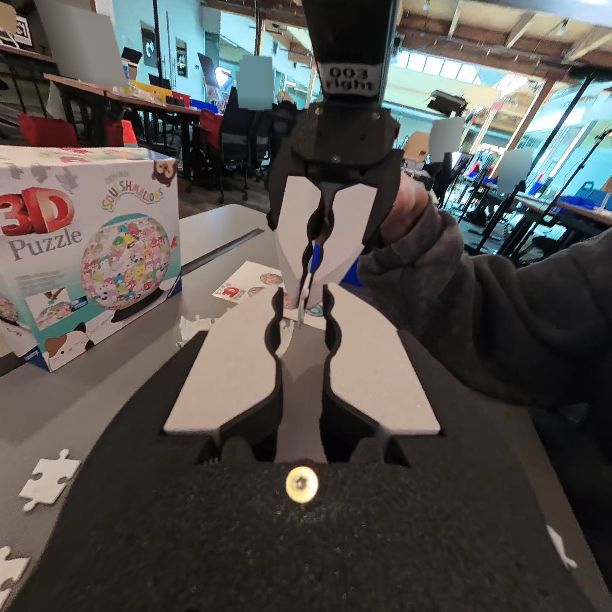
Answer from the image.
Depth-wise, pixel (498, 244) or pixel (438, 185): which comes first? Reply in plain English.
Answer:
Looks like pixel (438, 185).
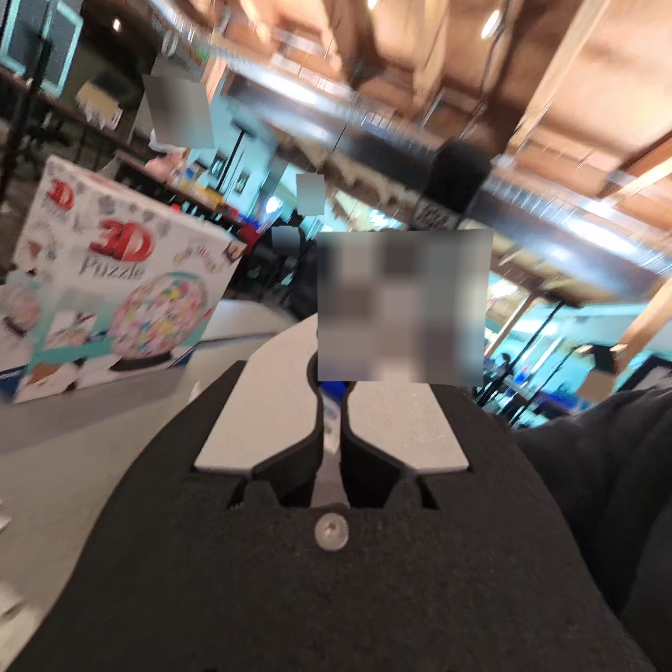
Depth-wise, pixel (501, 393) or pixel (192, 298): which comes first? Reply in plain English.
Answer:
Looks like pixel (192, 298).
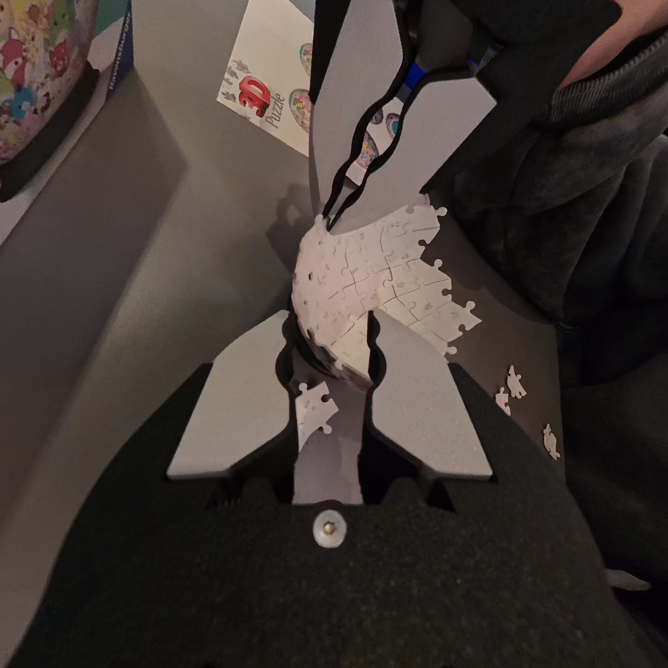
Depth-wise, pixel (143, 376) or pixel (616, 141): which comes first? Reply in plain English.
Answer:
Looks like pixel (143, 376).
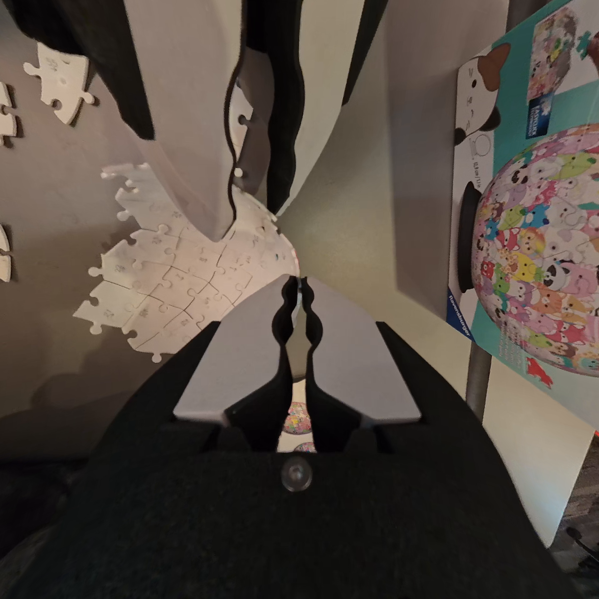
Depth-wise, pixel (236, 324) or pixel (533, 2): which comes first? Reply in plain English.
Answer:
Looks like pixel (236, 324).
